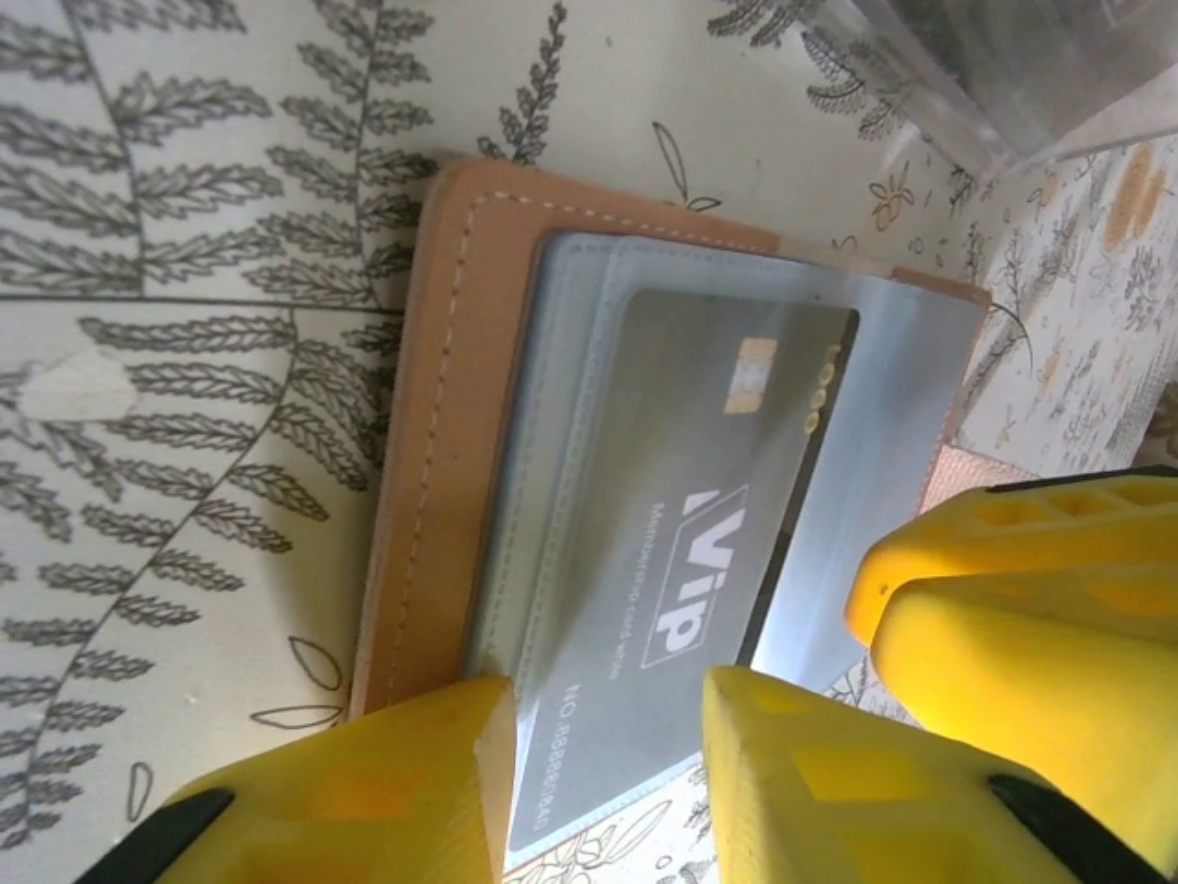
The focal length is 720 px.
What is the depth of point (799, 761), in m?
0.068
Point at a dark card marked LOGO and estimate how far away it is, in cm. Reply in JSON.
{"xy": [702, 551], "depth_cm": 11.2}
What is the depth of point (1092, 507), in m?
0.119
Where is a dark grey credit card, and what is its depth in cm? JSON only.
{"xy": [709, 404], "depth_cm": 9.9}
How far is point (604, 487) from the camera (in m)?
0.091
